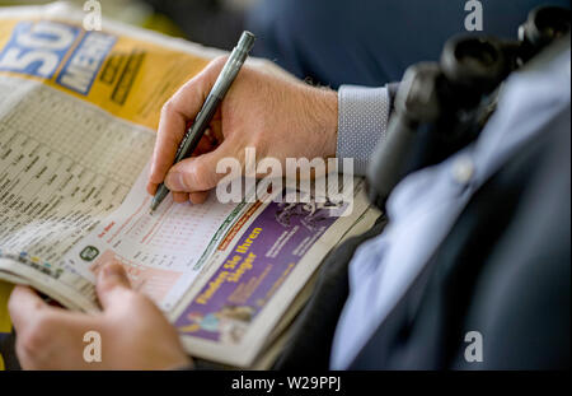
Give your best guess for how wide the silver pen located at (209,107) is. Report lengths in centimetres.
I'd estimate 0.9 centimetres.
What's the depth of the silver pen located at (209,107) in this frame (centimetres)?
Estimated at 56.3 centimetres.
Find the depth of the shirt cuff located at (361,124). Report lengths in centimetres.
It's 58.9 centimetres away.
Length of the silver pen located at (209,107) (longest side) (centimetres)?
About 13.6 centimetres, I think.
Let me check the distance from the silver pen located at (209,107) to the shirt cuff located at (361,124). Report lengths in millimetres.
Estimated: 107 millimetres.
